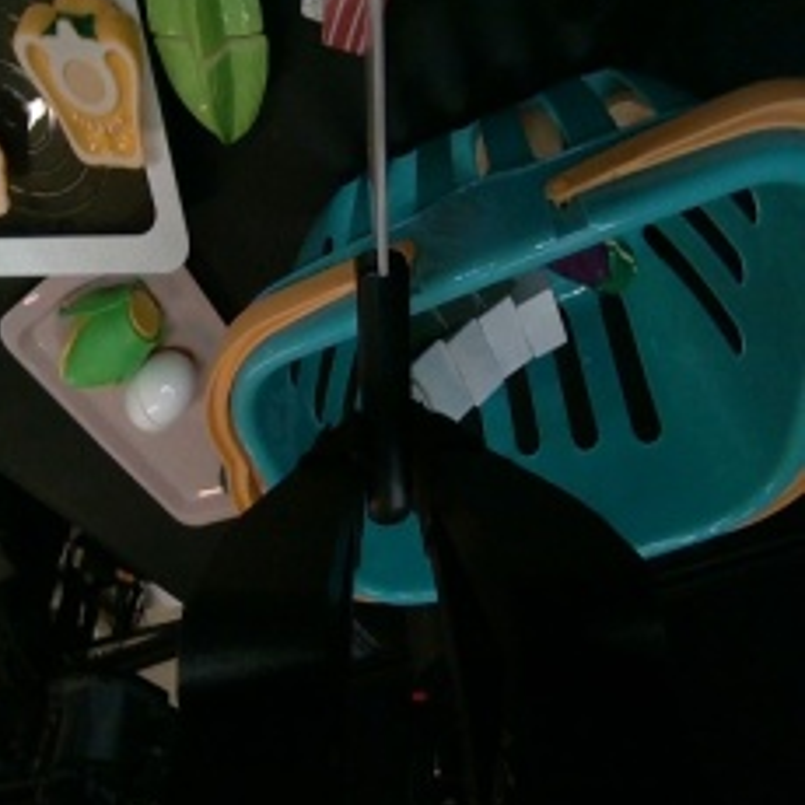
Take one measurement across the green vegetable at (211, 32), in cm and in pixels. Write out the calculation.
Actual span ≈ 5.2 cm
Edges: (156, 44), (265, 22)
Apparent span = √((265 - 156)² + (44 - 22)²) = 111 px
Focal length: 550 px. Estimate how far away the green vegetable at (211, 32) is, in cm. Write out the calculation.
Distance = focal length · actual span / apparent span = 550 · 5.2 / 111 = 25.8 cm
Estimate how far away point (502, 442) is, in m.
0.347
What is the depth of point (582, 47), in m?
0.280
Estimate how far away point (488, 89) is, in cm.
29.3
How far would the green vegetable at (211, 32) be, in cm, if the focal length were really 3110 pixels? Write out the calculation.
Distance = focal length · actual span / apparent span = 3110 · 5.2 / 111 = 145.7 cm
